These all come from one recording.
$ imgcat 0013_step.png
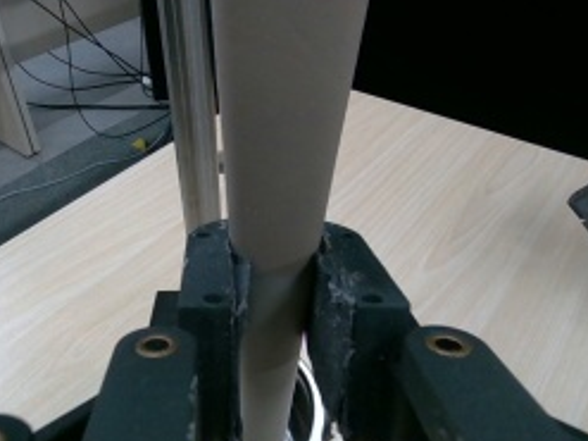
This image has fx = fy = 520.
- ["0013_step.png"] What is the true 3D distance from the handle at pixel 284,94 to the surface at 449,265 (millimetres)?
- About 454 mm
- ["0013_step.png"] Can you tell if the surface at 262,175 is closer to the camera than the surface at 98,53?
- Yep
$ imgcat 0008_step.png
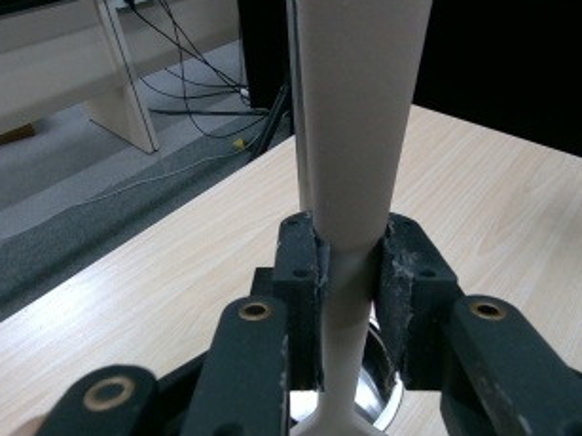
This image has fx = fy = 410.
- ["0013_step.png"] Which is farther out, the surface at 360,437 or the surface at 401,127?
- The surface at 401,127
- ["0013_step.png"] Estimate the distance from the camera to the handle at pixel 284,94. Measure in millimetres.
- About 69 mm
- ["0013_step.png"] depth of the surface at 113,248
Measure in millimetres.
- About 488 mm
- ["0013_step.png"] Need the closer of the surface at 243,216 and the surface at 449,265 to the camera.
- The surface at 243,216
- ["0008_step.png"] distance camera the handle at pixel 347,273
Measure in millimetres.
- About 97 mm
